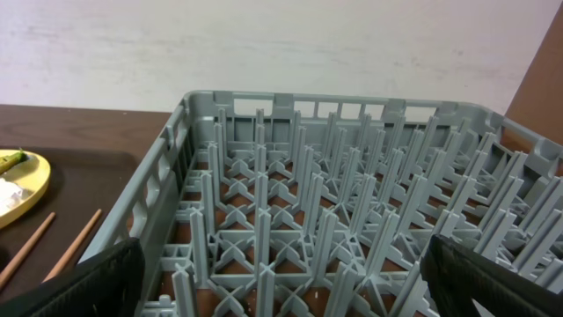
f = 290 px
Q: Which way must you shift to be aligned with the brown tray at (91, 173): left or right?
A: left
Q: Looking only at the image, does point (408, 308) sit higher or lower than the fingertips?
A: lower
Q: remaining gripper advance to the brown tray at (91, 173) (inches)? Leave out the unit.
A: 11.2
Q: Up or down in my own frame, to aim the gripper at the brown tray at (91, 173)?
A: down
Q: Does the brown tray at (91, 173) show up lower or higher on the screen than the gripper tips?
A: higher
